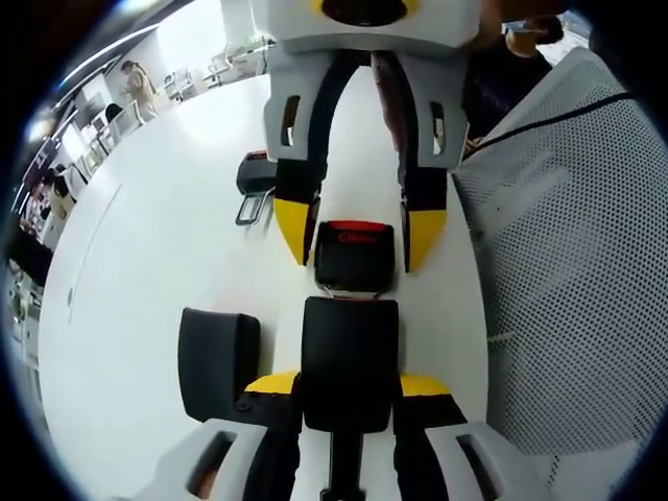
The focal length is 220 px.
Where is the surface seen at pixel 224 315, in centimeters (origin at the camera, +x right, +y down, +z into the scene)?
(-6.7, 2.7, 11.0)

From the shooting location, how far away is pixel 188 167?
0.216m

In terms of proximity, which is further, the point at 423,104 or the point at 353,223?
the point at 353,223

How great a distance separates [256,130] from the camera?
239 mm

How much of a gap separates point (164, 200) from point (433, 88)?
0.284 m

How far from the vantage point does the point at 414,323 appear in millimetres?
138

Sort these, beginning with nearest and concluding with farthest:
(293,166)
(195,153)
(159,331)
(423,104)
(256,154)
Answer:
(423,104) → (293,166) → (159,331) → (256,154) → (195,153)

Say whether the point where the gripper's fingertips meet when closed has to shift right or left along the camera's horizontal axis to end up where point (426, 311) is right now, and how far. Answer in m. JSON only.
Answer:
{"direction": "right", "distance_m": 0.052}

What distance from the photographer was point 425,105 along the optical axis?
81mm

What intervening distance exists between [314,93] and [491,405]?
238mm

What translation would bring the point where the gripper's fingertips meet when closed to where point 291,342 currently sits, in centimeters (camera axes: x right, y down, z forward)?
(-3.7, -1.0, 1.8)

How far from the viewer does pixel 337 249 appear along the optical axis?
0.133m

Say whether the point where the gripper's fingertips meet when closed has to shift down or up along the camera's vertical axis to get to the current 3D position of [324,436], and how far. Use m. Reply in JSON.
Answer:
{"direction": "down", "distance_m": 0.045}

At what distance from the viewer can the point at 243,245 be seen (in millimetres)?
163

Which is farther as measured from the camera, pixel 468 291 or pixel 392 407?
pixel 468 291

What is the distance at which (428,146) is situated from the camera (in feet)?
0.306

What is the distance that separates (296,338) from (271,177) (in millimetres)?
132

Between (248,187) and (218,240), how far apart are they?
0.179ft

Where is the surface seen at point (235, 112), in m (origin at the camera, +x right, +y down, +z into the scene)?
(-0.188, -0.267, 0.279)

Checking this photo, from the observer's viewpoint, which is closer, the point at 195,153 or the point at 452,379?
the point at 452,379

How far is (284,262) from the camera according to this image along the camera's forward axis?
0.515ft

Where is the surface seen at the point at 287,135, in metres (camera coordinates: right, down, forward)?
(-0.031, -0.073, 0.104)

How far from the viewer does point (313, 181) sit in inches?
4.47

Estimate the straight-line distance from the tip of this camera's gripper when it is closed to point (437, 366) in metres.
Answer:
0.058

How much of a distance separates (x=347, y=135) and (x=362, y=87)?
0.638 feet

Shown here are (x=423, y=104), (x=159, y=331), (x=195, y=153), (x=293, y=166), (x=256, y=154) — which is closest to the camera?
(x=423, y=104)

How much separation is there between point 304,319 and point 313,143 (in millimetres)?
93
